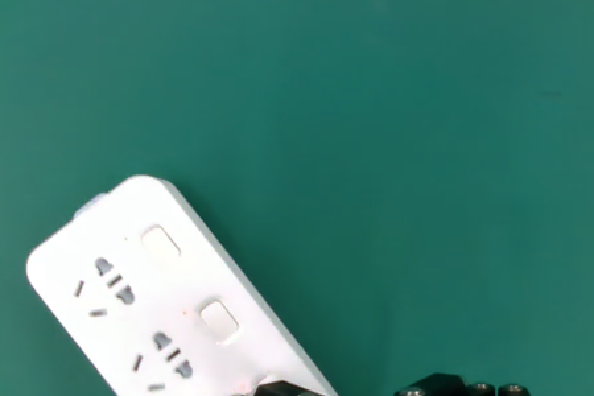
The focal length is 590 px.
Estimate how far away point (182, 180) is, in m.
0.30
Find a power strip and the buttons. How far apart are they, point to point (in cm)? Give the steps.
Power strip: at (124, 300), depth ≈ 27.2 cm
Buttons: at (218, 321), depth ≈ 27.4 cm
Difference across the image ≈ 4.3 cm
Depth difference = 27.4 - 27.2 = 0.2 cm
Distance = sqrt(difference across the image^2 + depth difference^2) = sqrt(4.3^2 + 0.2^2) = 4.3 cm
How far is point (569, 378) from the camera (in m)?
0.31
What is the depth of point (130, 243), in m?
0.27
